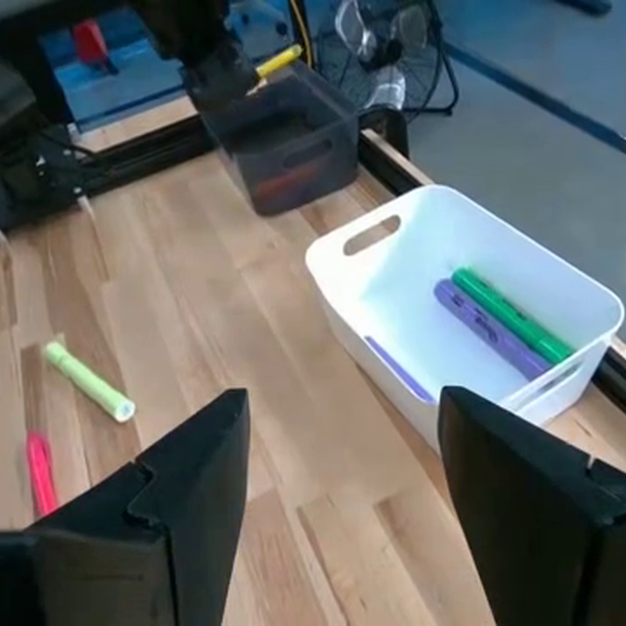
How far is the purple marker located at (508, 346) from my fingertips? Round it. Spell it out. Thirty-four centimetres.
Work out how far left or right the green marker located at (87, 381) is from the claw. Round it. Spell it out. Left by nineteen centimetres.
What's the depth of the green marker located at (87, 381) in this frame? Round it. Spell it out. Forty-seven centimetres.
